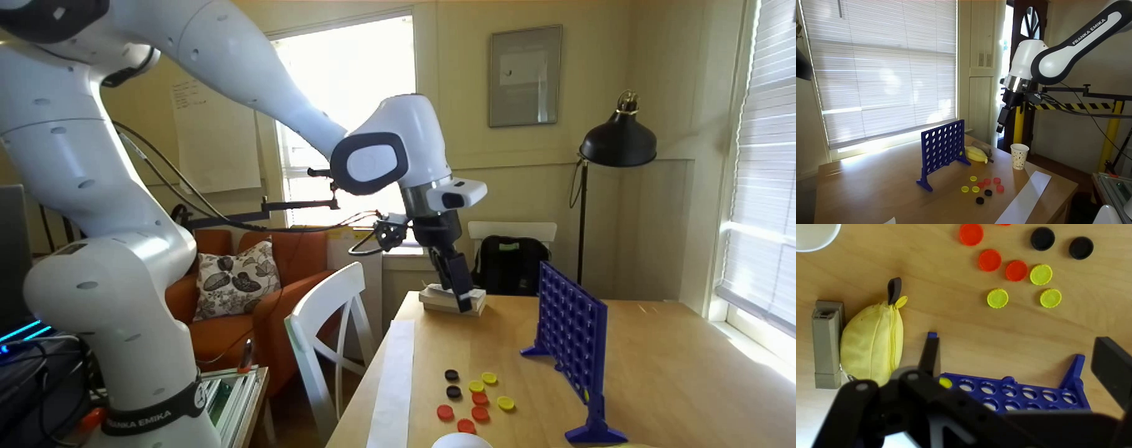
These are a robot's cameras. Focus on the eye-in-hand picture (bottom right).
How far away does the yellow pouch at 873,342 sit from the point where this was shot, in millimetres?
Roughly 416 mm.
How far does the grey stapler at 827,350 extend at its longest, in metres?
Roughly 0.135 m.
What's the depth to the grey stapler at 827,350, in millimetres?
Roughly 420 mm.
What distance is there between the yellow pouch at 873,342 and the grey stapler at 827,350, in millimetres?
Roughly 70 mm.
